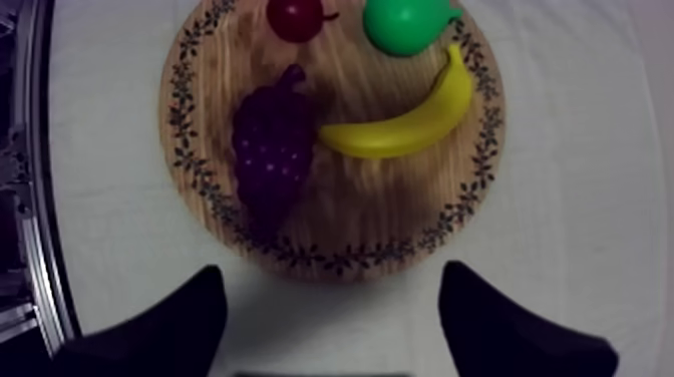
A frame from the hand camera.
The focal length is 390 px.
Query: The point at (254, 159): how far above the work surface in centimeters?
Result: approximately 4.1 centimetres
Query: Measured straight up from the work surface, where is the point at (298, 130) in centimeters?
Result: approximately 4.4 centimetres
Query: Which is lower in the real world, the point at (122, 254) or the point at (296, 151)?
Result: the point at (122, 254)
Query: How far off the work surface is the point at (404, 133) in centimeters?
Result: approximately 3.6 centimetres
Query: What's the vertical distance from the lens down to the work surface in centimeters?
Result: approximately 32.0 centimetres
